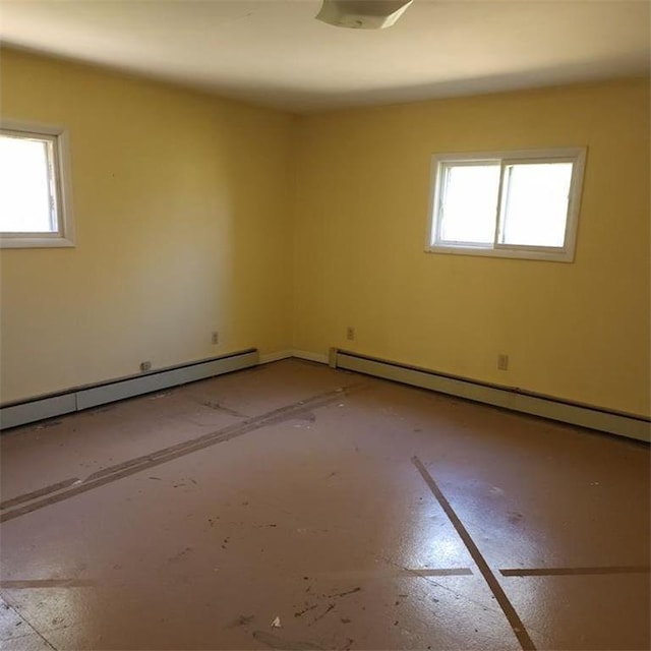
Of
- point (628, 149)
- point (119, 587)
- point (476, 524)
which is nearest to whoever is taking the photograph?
point (119, 587)

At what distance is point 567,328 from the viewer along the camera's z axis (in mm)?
3840

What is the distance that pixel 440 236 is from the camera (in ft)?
14.6

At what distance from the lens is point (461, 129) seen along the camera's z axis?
4.15m

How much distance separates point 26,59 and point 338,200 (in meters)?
2.64

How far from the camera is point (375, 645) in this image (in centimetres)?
181

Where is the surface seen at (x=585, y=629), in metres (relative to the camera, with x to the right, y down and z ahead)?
(0.94, 1.10, 1.91)

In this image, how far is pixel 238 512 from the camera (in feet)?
8.49

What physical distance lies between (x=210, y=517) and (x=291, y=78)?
114 inches

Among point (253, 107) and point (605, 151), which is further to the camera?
point (253, 107)

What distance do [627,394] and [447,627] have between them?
2463mm

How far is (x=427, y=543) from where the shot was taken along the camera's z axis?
2395 mm

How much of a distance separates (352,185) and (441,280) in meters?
1.23

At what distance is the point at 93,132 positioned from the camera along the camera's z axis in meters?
3.64

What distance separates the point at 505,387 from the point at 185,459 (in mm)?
2490

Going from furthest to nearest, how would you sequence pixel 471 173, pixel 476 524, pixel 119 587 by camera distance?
pixel 471 173, pixel 476 524, pixel 119 587

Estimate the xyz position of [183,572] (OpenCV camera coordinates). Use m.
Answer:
(-0.58, 1.00, 2.14)

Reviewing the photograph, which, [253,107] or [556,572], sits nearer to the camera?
[556,572]

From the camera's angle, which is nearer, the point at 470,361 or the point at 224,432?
the point at 224,432

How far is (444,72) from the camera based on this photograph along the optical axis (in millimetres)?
3422

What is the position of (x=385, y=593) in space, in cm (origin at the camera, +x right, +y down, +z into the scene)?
(23, 104, 206)

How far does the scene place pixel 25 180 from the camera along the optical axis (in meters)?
3.45

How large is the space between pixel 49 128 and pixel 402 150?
8.76 ft
